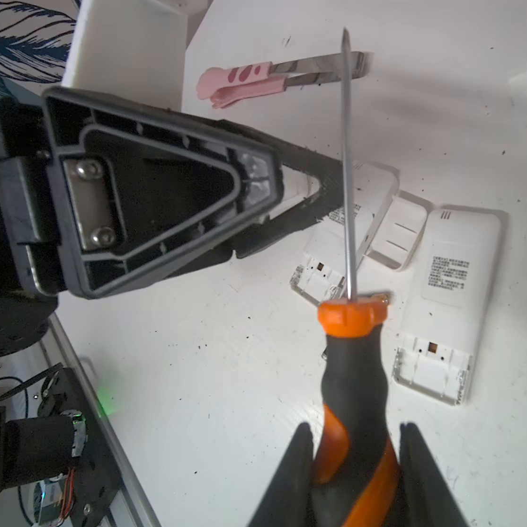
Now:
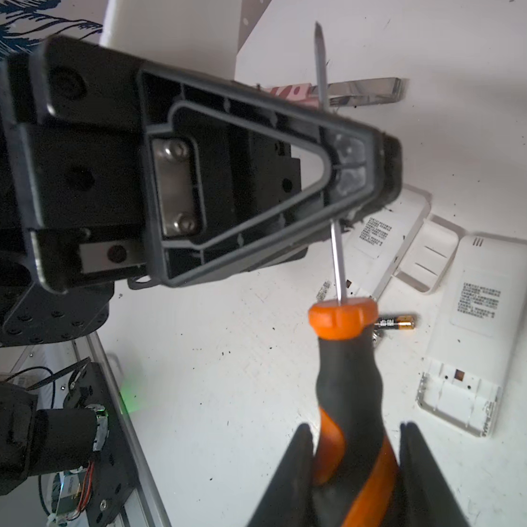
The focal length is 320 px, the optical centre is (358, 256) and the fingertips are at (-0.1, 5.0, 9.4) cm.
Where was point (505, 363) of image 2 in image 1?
[476, 332]
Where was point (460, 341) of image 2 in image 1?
[432, 314]
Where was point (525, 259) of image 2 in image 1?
[492, 228]
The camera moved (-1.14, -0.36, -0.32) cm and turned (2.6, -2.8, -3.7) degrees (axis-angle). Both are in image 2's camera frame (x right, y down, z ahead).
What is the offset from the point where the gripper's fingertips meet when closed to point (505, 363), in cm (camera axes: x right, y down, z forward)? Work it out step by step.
Match in image 1: (476, 332)
Lens distortion: small
With the camera's turn undone = (476, 332) rotated by (-2.6, 2.8, 3.7) degrees = (490, 357)
Disparity in x = 490 - 505 = -15 px
Pixels from centre = 490 - 358 = 132 px
Depth = (focal length * move right - pixels from centre * move ahead) / disparity = (320 * (-1.14) - 132 * (-0.32)) / (-15) = (-364.8 - (-42.24)) / (-15) = -322.56 / (-15) = 21.5 cm
Right of the camera ≈ 9.9 cm
Down from the camera ≈ 6.8 cm
Offset = (right, down, depth) - fingertips = (9.9, 6.8, 21.5) - (-0.1, 5.0, 9.4) = (10.0, 1.8, 12.1) cm
Would closing now pinch that exact spot? no
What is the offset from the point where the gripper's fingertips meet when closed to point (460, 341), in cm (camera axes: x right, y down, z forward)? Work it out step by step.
Match in image 1: (432, 314)
Lens distortion: small
With the camera's turn undone = (432, 314) rotated by (-2.6, 2.8, 3.7) degrees = (445, 335)
Disparity in x = 445 - 460 = -15 px
Pixels from centre = 445 - 358 = 87 px
Depth = (focal length * move right - pixels from centre * move ahead) / disparity = (320 * (-1.14) - 87 * (-0.32)) / (-15) = (-364.8 - (-27.84)) / (-15) = -336.96 / (-15) = 22.5 cm
Right of the camera ≈ 7.2 cm
Down from the camera ≈ 5.6 cm
Offset = (right, down, depth) - fingertips = (7.2, 5.6, 22.5) - (-0.1, 5.0, 9.4) = (7.3, 0.6, 13.1) cm
Would closing now pinch that exact spot? no
